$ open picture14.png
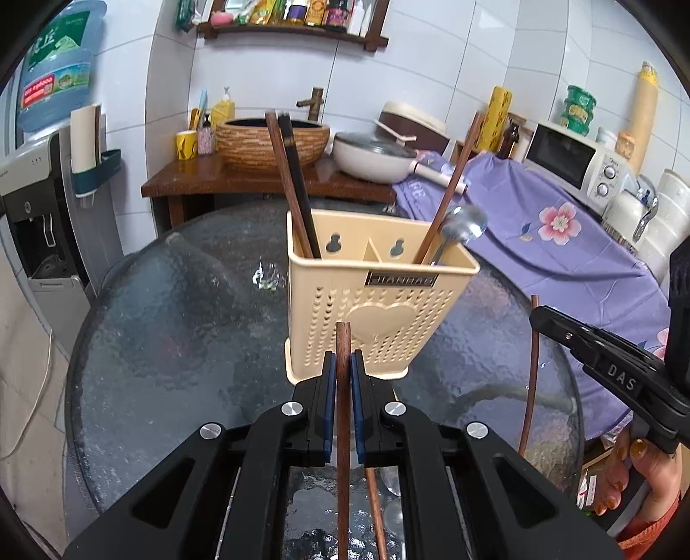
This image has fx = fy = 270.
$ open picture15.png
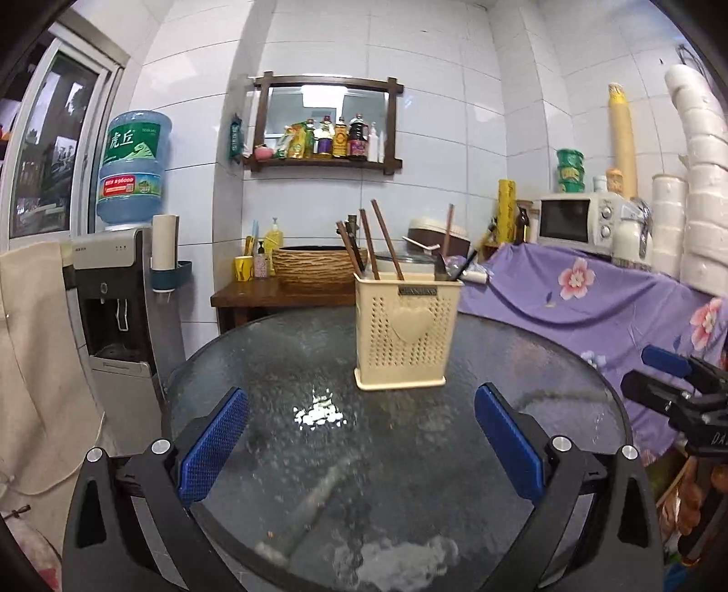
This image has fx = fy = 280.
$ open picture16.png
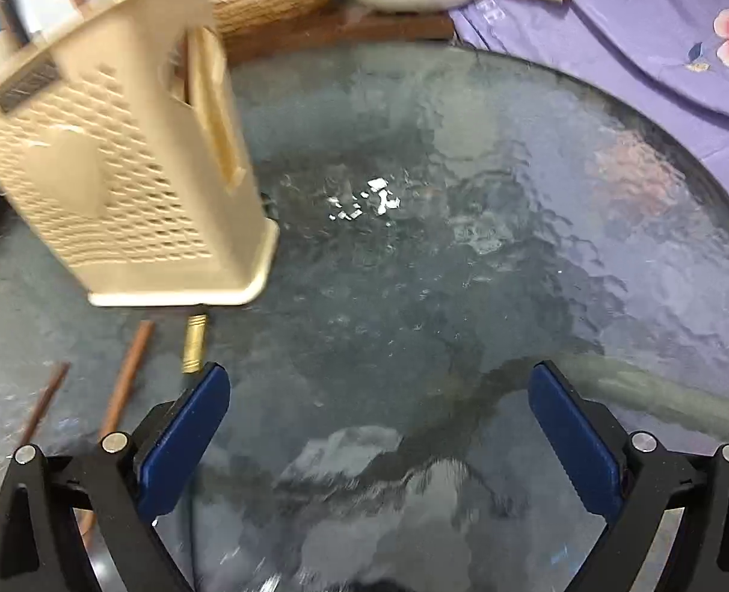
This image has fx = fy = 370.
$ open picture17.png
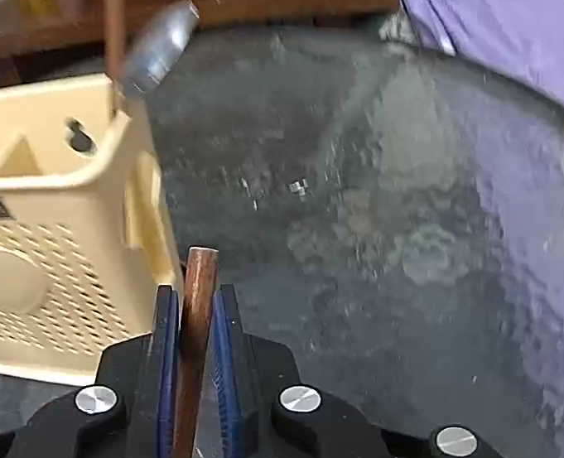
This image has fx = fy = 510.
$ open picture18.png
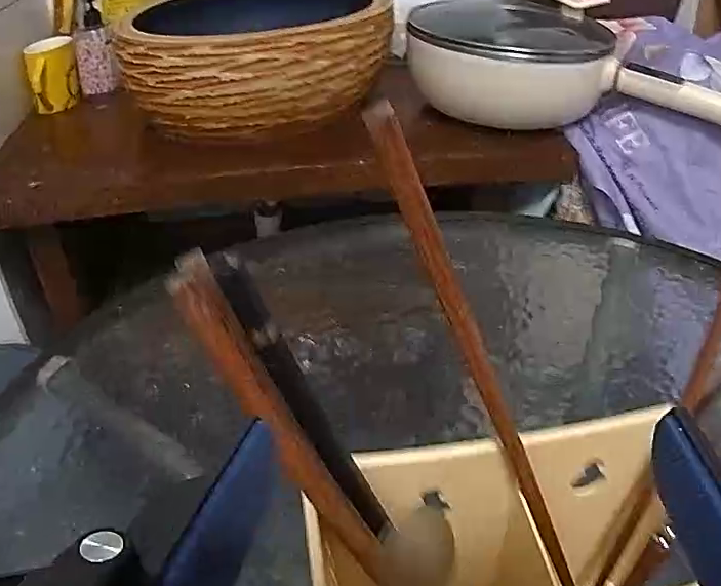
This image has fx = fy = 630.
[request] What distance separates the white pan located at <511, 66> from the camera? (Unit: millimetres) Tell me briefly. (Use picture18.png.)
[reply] Approximately 672 mm.
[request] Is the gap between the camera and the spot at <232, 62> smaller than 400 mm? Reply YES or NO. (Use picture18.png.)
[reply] NO.
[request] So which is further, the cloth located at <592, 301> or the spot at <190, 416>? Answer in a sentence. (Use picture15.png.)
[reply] That's the cloth located at <592, 301>.
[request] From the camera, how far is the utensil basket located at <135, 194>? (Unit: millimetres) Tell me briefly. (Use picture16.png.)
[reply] 125 mm or so.
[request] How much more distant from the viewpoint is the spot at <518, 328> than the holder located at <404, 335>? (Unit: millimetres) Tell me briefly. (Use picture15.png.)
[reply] Something like 293 mm.
